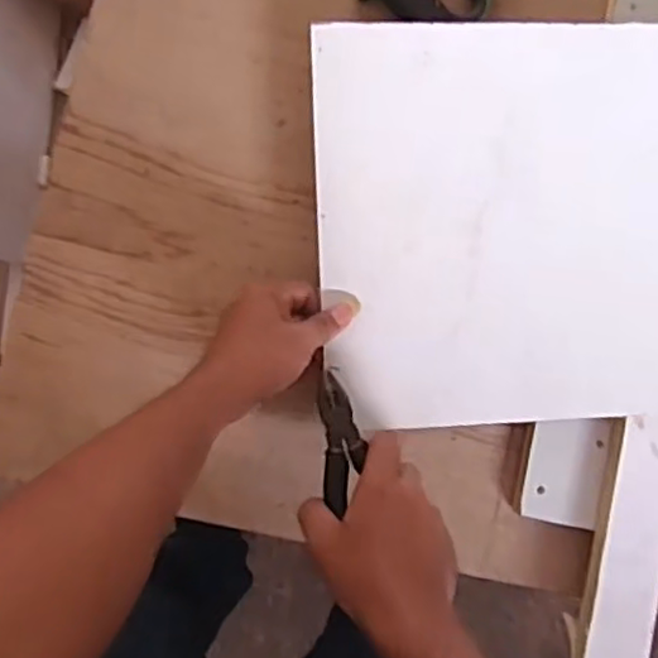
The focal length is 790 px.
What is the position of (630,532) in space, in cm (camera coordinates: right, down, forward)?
(24.0, 15.8, 66.3)

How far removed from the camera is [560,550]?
0.69 meters

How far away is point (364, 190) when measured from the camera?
2.060 feet

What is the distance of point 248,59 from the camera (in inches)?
25.64

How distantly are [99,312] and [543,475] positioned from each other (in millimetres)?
390

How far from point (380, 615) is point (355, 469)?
118mm

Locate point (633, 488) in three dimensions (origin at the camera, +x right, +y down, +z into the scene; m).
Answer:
(0.244, 0.123, 0.663)

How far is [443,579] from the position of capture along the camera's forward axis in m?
0.55

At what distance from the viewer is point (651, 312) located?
0.67m

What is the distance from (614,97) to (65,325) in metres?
0.49

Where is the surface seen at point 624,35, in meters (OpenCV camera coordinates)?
(0.251, -0.252, 0.661)

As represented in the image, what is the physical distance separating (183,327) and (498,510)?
12.03 inches

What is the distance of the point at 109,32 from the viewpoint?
62.7 cm

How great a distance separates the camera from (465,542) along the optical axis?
0.69 m

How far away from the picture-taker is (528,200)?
2.145ft

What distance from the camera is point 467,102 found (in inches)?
25.02

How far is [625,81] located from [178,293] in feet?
1.37
